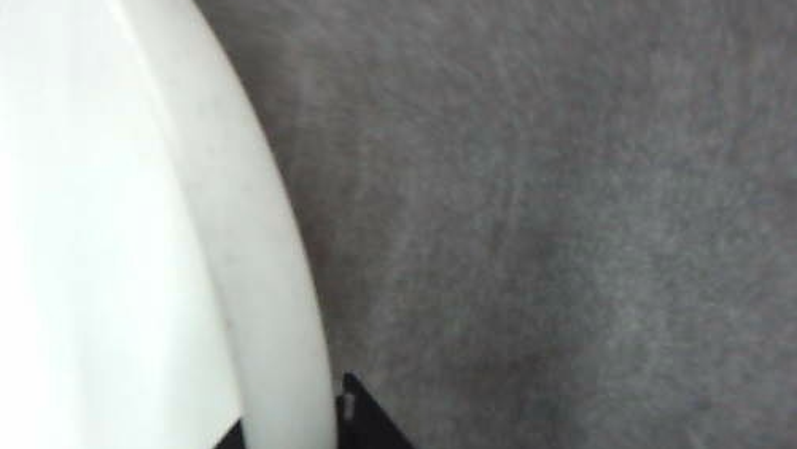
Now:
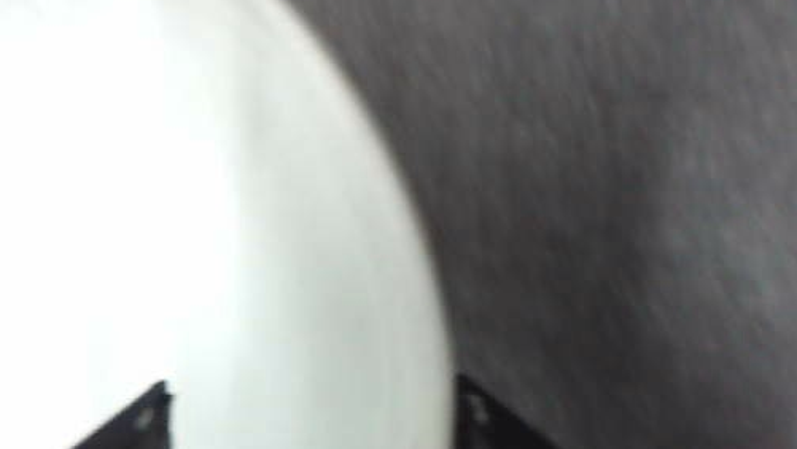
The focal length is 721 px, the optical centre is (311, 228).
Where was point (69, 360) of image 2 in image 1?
[147, 267]
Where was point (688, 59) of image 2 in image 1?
out of view
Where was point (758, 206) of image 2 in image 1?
out of view
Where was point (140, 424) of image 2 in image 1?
on the gripper
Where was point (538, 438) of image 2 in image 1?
on the gripper
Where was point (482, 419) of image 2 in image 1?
on the gripper
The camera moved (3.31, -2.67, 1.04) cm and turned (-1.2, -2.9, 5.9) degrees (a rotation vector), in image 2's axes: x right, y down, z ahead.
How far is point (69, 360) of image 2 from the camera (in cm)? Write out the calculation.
Match in image 1: (147, 267)
Lens distortion: small
Without the rotation = (147, 267) rotated by (1.2, 2.9, -5.9) degrees = (189, 266)
Parallax in x = 189 - 69 = 120 px
Pixels from centre = 189 - 311 = -122 px
Depth = (focal length · move right - pixels from centre · move ahead) / parallax = (721 · 3.31 - (-122) · 1.04) / 120 = (2386.51 - (-126.88)) / 120 = 2513.39 / 120 = 20.9 cm
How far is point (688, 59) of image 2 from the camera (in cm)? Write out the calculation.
Match in image 1: out of view, so can't triangulate
Depth by eye ≈ 11.4 cm
